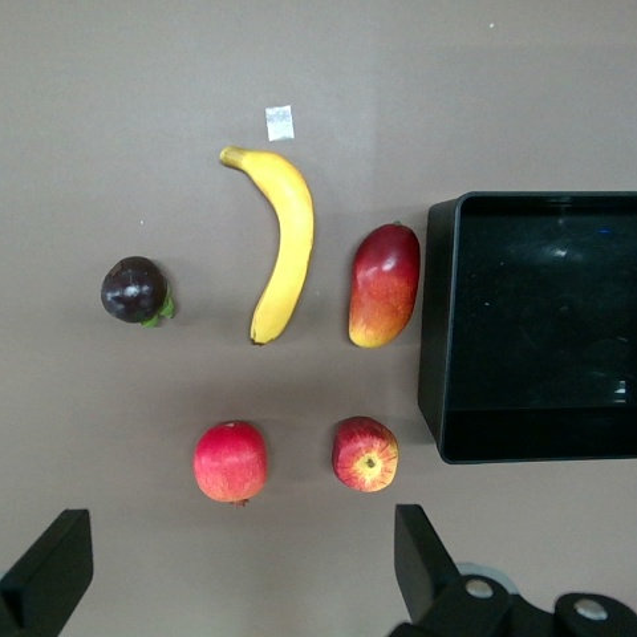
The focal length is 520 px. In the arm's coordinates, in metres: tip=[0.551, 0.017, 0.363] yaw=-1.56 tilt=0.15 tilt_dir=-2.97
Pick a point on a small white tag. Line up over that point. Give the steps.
Small white tag: at (278, 122)
Going straight down, the gripper lands at: (259, 305)
Offset right in the image ~ 0.022 m
Offset up in the image ~ 0.170 m
Image right, in the arm's axes = (cos(yaw), sin(yaw)) = (cos(-1.56), sin(-1.56)) = (0.011, -1.000)
Image up, in the arm's axes = (-sin(yaw), cos(yaw)) = (1.000, 0.011)
Move = offset right * image right + offset up * image up = 0.022 * (0.011, -1.000) + 0.170 * (1.000, 0.011) = (0.170, -0.020) m
Target = tip + move = (0.551, 0.017) + (0.170, -0.020) = (0.721, -0.003) m
Length of the move = sqrt(0.170**2 + (-0.020)**2) = 0.171 m
Lined up to begin with (within 0.02 m)? 0.171 >= 0.02, so no
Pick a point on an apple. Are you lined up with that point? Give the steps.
Apple: at (366, 455)
Going straight down, the gripper lands at: (259, 305)
Offset right in the image ~ 0.102 m
Offset up in the image ~ -0.146 m
Image right, in the arm's axes = (cos(yaw), sin(yaw)) = (cos(-1.56), sin(-1.56)) = (0.011, -1.000)
Image up, in the arm's axes = (-sin(yaw), cos(yaw)) = (1.000, 0.011)
Move = offset right * image right + offset up * image up = 0.102 * (0.011, -1.000) + (-0.146) * (1.000, 0.011) = (-0.145, -0.104) m
Target = tip + move = (0.551, 0.017) + (-0.145, -0.104) = (0.406, -0.087) m
Length of the move = sqrt((-0.145)**2 + (-0.104)**2) = 0.178 m
Lined up (within 0.02 m)? 0.178 >= 0.02, so no
